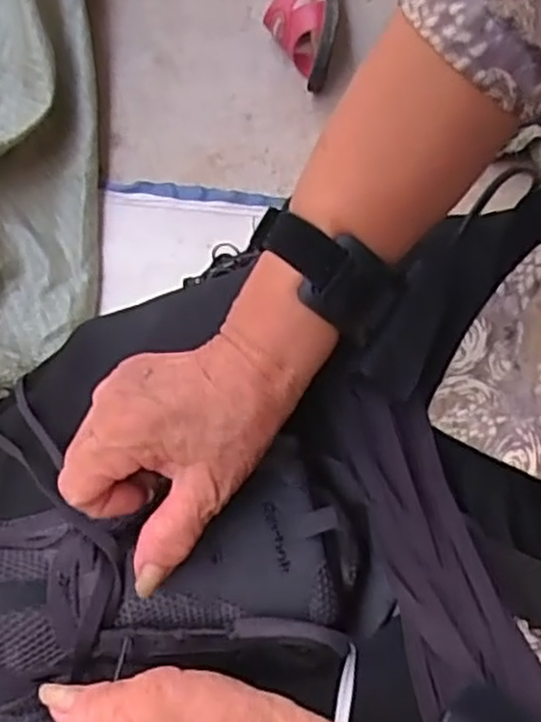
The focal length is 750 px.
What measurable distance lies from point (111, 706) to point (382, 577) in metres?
0.154

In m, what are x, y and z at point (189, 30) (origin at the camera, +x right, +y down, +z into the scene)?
(-0.112, -0.455, 0.999)

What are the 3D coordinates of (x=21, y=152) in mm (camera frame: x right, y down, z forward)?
(-301, -252, 880)

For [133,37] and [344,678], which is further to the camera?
[133,37]

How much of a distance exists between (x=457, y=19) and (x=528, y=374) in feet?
0.515

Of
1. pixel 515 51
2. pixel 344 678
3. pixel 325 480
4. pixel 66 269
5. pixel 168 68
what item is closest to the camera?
pixel 515 51

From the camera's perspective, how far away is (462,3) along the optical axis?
286 mm

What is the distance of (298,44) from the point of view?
3.098 ft

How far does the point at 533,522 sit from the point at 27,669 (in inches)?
9.34

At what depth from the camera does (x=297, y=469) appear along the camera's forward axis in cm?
38.9

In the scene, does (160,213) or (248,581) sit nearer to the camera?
(248,581)

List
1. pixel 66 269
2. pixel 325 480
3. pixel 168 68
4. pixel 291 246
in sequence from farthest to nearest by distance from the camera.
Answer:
pixel 168 68
pixel 66 269
pixel 325 480
pixel 291 246

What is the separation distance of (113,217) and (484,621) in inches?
26.09

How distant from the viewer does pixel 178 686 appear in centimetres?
30.4

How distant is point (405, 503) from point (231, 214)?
0.575 meters

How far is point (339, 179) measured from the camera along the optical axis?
31.2 cm

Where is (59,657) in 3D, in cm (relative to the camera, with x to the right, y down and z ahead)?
(-9.8, 13.6, 35.3)

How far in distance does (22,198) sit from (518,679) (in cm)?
72.8

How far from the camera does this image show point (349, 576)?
1.282 feet

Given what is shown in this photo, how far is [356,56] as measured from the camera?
40.82 inches

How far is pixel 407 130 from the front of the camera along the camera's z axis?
11.99 inches

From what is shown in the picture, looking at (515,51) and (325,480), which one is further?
(325,480)

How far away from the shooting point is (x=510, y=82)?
0.303 metres
